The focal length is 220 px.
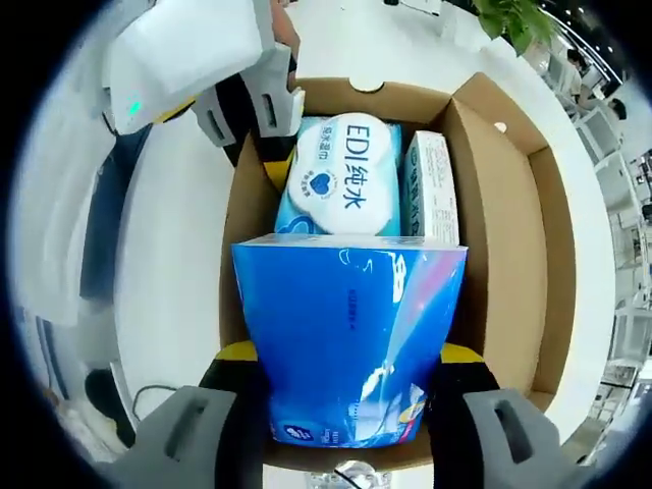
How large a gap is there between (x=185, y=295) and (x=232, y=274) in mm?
131

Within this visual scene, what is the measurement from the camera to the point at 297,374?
72 mm

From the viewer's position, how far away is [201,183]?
0.677 ft

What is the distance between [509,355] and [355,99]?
9.42 inches

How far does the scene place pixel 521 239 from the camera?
0.427ft

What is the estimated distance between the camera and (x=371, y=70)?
0.25 meters

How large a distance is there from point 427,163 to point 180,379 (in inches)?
13.20

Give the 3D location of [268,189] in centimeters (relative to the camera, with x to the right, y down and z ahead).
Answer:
(-5.9, -4.7, 16.3)

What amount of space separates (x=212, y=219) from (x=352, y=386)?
209mm

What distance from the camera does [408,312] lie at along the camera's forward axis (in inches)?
2.76

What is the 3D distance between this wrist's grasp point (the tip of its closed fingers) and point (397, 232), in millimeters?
74

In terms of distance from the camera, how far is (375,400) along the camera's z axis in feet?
0.23

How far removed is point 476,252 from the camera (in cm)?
12.2

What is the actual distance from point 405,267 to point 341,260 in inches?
0.84

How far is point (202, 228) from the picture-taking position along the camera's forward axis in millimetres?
197

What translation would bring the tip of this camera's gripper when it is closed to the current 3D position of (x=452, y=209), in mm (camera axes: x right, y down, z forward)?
(68, -83, 10)

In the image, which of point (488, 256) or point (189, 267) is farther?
point (189, 267)

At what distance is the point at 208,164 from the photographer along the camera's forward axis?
0.21 metres

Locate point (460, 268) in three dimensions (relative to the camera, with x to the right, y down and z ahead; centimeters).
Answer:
(4.6, 0.8, 7.4)

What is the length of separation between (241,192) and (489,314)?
17.2 cm

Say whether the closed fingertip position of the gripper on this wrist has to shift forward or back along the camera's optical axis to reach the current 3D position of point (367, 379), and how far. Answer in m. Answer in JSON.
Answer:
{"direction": "back", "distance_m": 0.058}

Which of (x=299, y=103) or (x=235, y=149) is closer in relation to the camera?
(x=299, y=103)

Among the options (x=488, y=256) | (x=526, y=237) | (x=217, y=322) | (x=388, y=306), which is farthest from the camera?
(x=217, y=322)

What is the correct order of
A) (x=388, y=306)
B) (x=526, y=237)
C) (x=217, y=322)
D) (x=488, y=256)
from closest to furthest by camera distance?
(x=388, y=306)
(x=488, y=256)
(x=526, y=237)
(x=217, y=322)

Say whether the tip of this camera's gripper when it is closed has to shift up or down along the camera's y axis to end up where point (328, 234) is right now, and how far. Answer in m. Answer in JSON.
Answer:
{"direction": "up", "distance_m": 0.064}

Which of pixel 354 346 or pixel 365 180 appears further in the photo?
pixel 365 180

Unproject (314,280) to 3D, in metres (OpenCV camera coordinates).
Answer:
(-0.009, 0.011, 0.071)
